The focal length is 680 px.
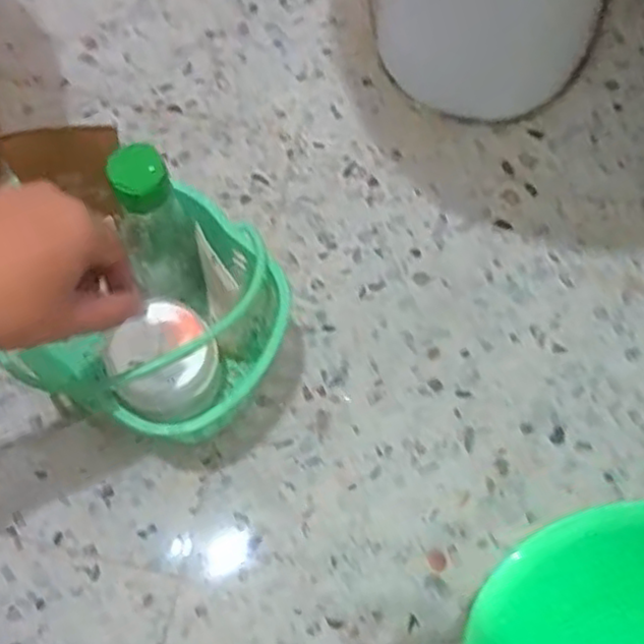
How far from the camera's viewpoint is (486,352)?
56.5 cm

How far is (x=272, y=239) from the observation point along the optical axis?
0.598m

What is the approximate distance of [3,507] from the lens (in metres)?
0.490

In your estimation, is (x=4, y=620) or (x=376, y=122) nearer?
(x=4, y=620)

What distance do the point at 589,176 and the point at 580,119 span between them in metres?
0.059

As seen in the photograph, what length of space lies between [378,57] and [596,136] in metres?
0.211

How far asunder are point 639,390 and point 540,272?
12.4 centimetres

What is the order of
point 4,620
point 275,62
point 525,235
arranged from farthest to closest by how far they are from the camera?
point 275,62 → point 525,235 → point 4,620

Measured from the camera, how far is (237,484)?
1.668 ft

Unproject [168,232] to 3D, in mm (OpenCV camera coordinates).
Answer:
(-113, -64, 498)

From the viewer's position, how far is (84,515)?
0.492 m

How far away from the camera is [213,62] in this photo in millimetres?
663

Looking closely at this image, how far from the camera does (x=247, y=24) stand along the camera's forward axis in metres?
0.681

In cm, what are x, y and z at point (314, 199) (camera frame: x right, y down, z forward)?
(-0.8, -10.5, 61.5)

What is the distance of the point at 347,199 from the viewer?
0.617m

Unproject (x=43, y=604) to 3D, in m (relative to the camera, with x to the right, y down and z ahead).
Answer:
(-0.205, 0.208, 0.464)

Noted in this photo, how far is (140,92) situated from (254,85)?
0.347 ft

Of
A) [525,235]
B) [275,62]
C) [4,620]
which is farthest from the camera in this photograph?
[275,62]

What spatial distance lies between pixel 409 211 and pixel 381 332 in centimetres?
11.8

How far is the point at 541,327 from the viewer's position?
0.577 metres

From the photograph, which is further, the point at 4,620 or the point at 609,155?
the point at 609,155

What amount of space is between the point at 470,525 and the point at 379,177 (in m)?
0.309

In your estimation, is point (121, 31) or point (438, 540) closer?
point (438, 540)
